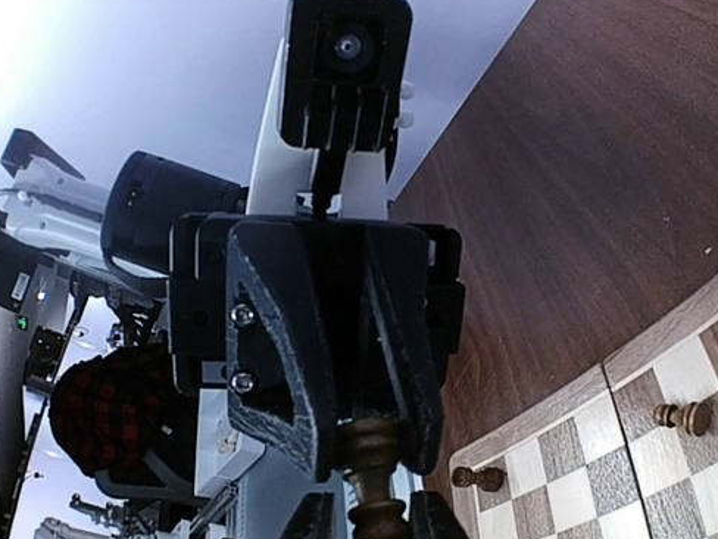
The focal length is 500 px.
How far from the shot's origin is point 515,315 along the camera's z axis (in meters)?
0.368

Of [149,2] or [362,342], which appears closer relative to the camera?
[362,342]

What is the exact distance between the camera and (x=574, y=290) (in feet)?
1.055

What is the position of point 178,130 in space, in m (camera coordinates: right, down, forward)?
(-0.234, -0.178, 0.600)

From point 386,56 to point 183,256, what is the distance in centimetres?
8.9

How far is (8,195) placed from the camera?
30.0 centimetres

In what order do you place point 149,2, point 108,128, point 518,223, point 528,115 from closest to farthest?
point 518,223 < point 528,115 < point 149,2 < point 108,128

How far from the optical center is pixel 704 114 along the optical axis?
253mm

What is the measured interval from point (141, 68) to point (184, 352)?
50.1cm

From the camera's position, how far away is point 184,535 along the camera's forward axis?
945mm

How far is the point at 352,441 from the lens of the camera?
93 millimetres

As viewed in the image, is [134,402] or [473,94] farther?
[134,402]

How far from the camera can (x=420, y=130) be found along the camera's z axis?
621 mm

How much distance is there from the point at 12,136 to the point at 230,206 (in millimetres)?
262

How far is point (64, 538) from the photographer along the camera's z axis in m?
0.844

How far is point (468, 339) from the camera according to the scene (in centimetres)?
41.2

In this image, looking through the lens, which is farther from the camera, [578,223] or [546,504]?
[578,223]

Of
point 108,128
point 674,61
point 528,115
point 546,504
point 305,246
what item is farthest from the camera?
point 108,128

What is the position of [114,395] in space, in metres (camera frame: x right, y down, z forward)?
(-0.678, 0.354, 1.247)

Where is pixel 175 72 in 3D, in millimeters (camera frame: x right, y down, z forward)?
(-221, -234, 540)

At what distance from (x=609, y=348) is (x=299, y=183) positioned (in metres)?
0.220

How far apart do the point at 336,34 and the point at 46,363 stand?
210.64 inches

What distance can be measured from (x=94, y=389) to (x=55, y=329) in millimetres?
3682
